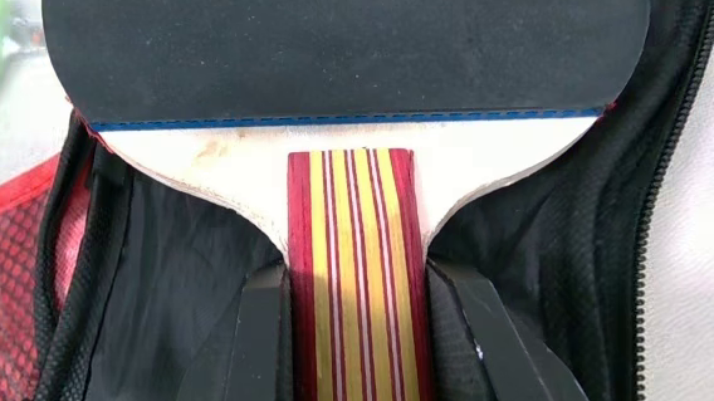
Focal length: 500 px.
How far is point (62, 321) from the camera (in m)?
0.120
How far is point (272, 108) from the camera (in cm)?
10.5
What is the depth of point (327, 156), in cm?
9.9
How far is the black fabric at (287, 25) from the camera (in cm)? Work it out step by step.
Physical size ≈ 13.4 cm
Edges: (45, 25), (646, 25)
Size in the image = 646 − 45 = 601 px
Depth = focal length × physical size ÷ size in the image = 500 × 13.4 ÷ 601 = 11.1 cm
